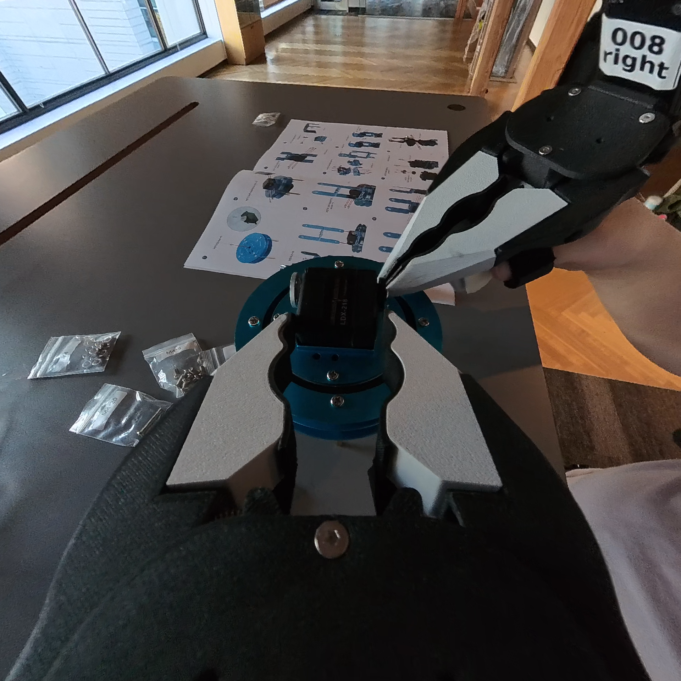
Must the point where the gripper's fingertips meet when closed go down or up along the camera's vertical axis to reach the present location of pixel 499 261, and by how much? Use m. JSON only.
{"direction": "up", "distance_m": 0.028}

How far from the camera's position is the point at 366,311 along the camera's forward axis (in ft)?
0.47

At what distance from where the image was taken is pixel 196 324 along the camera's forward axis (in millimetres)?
264

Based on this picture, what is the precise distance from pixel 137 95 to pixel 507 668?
3.110 ft

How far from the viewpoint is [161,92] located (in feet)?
2.07

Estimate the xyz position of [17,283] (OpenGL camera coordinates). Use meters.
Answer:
(-0.333, 0.058, -0.294)

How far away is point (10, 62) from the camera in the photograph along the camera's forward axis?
2.58 metres

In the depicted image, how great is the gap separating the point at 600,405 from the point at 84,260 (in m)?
1.99

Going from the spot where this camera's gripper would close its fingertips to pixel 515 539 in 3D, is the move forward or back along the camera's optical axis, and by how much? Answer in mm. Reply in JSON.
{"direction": "back", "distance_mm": 99}

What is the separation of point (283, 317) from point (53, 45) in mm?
4906

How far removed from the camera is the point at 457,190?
16.8 cm

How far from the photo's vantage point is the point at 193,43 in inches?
177.33

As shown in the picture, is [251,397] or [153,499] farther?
[251,397]

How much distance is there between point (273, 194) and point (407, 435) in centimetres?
37.1

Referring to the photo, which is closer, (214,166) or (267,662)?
(267,662)

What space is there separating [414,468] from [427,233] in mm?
141

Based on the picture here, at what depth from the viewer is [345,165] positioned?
16.95 inches

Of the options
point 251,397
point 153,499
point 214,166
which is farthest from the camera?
point 214,166

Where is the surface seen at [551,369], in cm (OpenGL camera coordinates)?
(114.3, -15.9, -154.9)

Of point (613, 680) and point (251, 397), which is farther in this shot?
point (251, 397)

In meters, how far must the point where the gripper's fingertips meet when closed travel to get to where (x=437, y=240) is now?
0.08

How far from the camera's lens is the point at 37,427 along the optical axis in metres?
0.21

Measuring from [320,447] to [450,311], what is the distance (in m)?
0.17

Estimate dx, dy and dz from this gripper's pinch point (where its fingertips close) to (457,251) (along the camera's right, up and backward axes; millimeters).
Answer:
(65, 34, -4)

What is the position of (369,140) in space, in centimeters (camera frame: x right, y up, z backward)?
(4.9, 34.1, -48.7)

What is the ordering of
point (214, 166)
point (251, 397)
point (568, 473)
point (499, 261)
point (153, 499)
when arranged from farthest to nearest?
point (214, 166) > point (568, 473) > point (499, 261) > point (251, 397) > point (153, 499)

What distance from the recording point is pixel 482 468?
65 mm
